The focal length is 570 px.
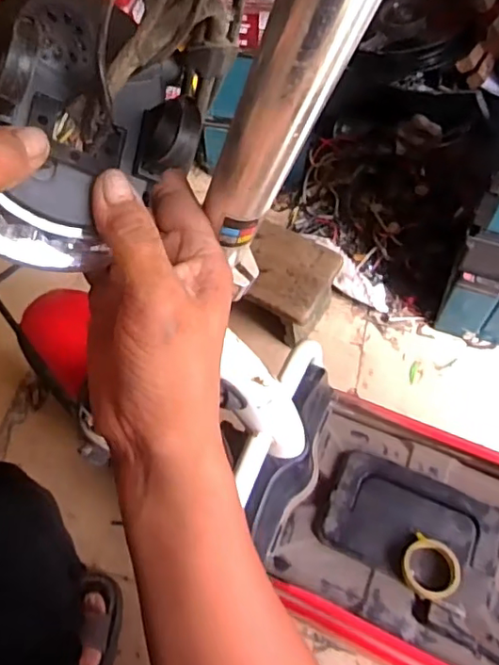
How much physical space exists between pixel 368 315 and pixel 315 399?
0.49 m

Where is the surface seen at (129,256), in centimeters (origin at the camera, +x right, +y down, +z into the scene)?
(-5.4, -3.4, 25.4)

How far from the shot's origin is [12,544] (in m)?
0.46

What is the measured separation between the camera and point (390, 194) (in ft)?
3.87

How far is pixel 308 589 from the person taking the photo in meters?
0.64

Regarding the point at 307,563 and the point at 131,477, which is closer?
the point at 131,477

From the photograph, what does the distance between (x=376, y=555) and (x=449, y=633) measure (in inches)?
3.81

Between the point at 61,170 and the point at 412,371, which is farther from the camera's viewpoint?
the point at 412,371

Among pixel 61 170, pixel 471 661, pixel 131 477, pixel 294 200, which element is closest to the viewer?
pixel 61 170

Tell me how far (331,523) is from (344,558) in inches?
1.53

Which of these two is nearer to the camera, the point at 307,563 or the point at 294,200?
the point at 307,563

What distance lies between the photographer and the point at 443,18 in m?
1.11

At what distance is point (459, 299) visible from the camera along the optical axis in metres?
1.04

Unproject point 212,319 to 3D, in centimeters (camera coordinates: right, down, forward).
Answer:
(-1.8, -0.6, 27.4)

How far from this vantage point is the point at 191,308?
0.863ft

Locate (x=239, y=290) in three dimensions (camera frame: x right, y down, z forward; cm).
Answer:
(-0.6, -2.6, 35.3)

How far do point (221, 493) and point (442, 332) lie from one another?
3.007 feet

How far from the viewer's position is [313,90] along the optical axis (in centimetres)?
22.4

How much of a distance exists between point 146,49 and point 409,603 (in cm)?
61.0

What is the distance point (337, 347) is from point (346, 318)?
6.4 cm

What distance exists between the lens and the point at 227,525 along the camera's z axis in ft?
0.97

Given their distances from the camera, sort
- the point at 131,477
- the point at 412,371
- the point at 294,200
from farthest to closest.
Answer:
the point at 294,200
the point at 412,371
the point at 131,477

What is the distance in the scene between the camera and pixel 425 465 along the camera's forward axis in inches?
27.82
